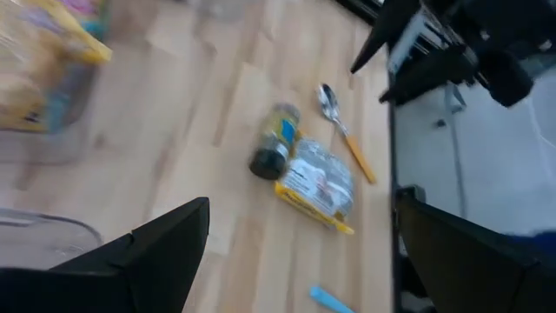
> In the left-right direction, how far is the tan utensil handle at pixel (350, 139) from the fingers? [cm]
11.1 cm to the right
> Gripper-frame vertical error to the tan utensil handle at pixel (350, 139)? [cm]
8.0 cm down
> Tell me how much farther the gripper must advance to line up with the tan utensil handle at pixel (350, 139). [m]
0.378 m
